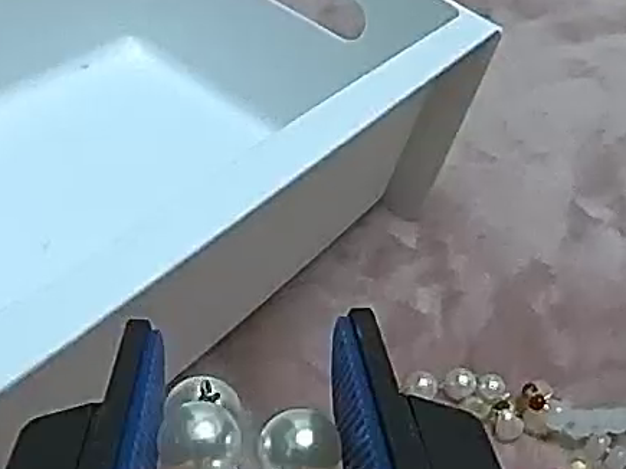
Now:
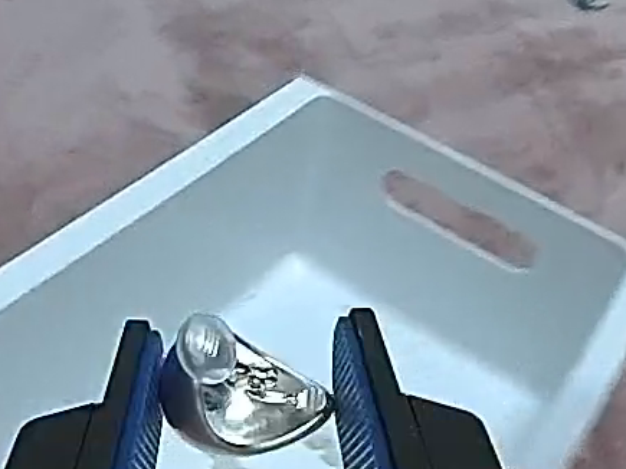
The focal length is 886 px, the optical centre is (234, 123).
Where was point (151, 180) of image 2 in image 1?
out of view
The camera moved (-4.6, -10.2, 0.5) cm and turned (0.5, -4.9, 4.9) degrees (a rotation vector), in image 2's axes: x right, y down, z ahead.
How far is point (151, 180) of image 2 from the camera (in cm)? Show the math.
In image 1: out of view, so can't triangulate
Depth ≈ 33.0 cm
